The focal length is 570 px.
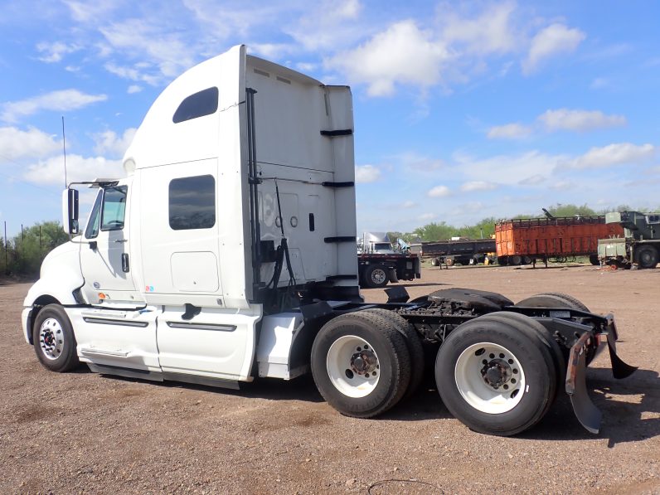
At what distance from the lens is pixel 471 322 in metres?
5.05

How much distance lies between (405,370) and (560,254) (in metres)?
33.5

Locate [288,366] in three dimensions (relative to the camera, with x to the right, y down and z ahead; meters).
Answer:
(-0.43, 1.23, 5.95)

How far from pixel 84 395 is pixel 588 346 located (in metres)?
5.65

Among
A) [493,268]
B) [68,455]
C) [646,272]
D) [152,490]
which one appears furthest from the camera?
[493,268]

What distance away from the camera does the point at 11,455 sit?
488cm

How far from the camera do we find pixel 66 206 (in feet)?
25.1

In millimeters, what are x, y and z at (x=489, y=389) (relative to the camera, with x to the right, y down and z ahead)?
(1406, 1249, 5031)

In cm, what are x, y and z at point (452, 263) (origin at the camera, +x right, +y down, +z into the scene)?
(925, 119, 4319)

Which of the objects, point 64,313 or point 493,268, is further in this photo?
point 493,268

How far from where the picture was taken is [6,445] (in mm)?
5145

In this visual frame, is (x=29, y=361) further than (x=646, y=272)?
No

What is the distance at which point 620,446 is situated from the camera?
4492 mm

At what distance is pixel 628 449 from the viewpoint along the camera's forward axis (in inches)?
174

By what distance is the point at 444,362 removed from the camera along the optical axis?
5125 mm

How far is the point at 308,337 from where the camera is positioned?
6.17m

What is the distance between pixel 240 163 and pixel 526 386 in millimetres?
3568

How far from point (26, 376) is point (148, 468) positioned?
454cm

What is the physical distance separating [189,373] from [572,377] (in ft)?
13.7

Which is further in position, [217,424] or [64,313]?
[64,313]

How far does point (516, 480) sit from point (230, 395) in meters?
3.63

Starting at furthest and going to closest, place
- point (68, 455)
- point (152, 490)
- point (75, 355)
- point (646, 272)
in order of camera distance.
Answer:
1. point (646, 272)
2. point (75, 355)
3. point (68, 455)
4. point (152, 490)

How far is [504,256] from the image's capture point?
38.2 metres
